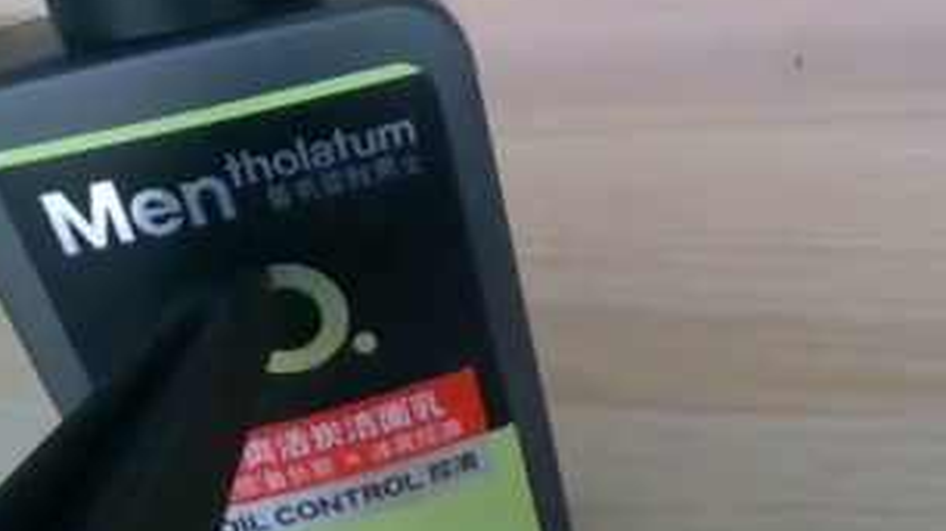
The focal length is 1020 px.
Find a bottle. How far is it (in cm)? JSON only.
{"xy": [224, 119], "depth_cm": 12.1}
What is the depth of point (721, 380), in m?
0.22
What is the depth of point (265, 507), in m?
0.15
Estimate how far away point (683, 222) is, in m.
0.28
